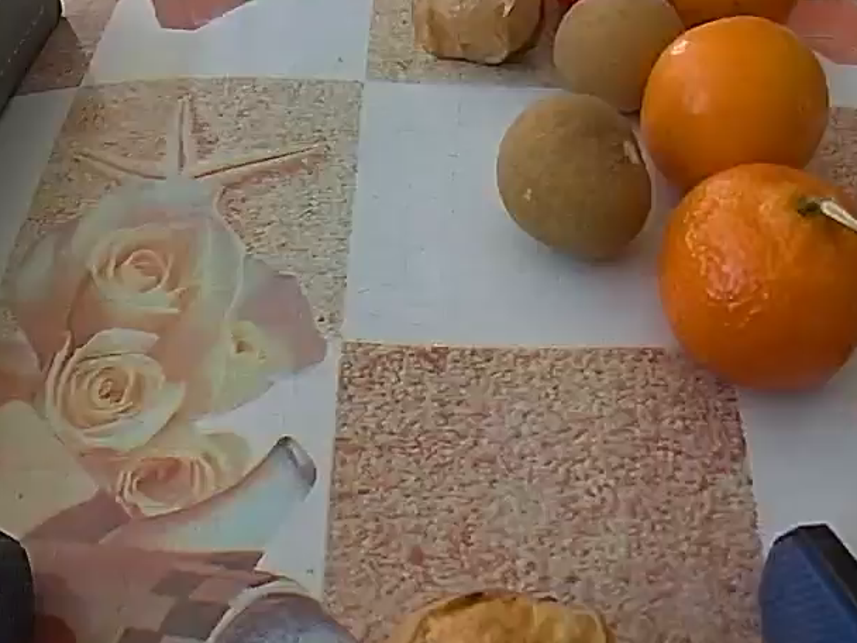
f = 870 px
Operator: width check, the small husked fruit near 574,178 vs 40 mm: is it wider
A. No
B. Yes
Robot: A
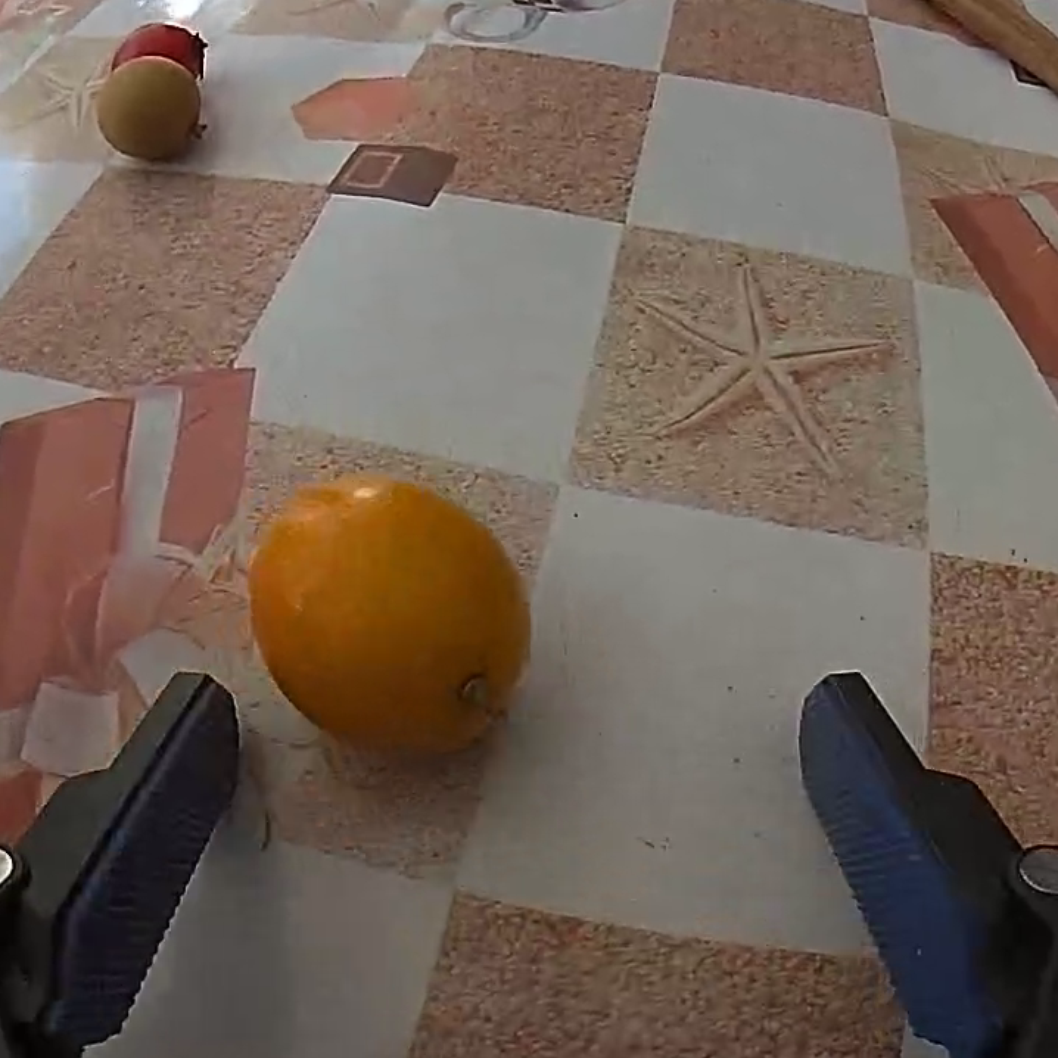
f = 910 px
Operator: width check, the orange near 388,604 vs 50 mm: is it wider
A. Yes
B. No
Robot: B
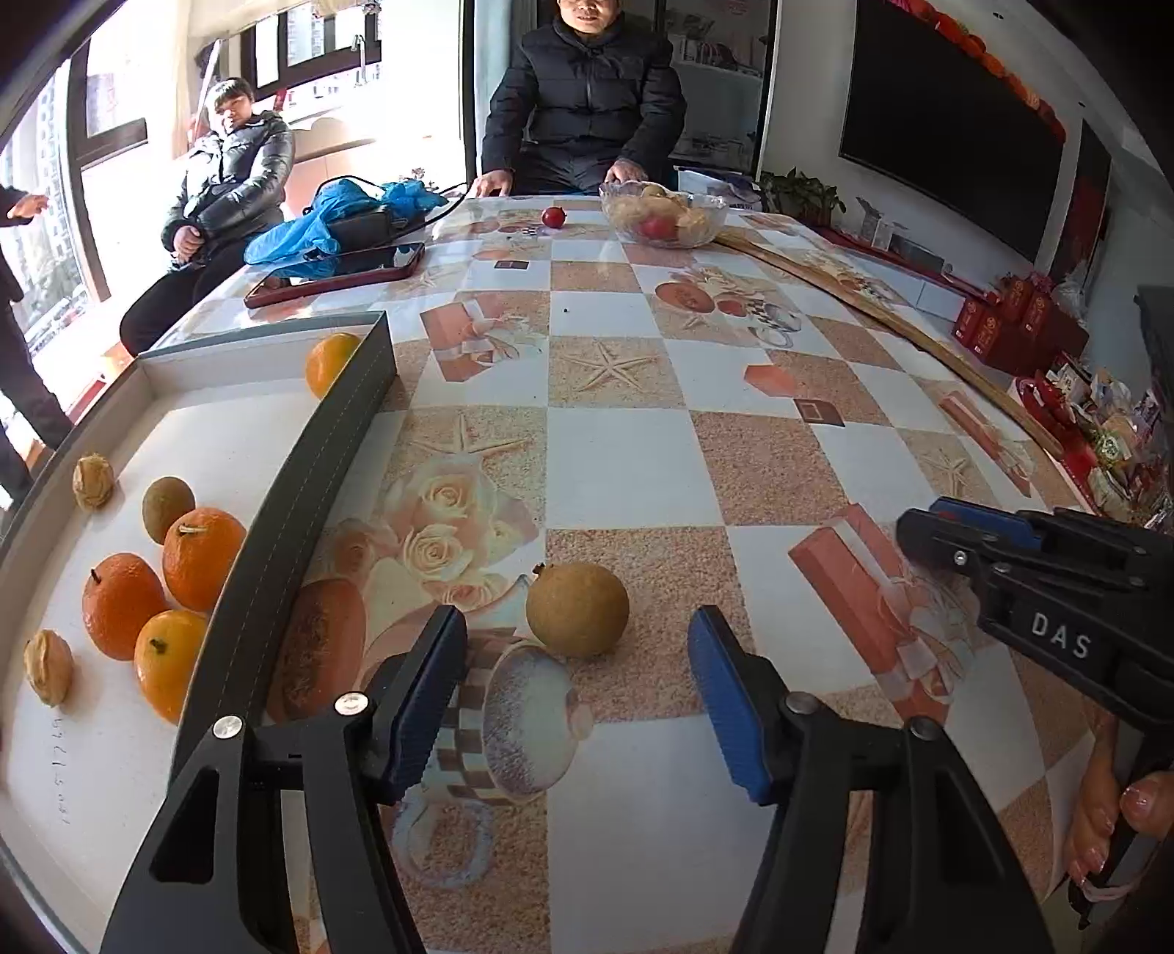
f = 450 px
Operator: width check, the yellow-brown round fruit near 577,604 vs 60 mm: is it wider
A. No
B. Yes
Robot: A
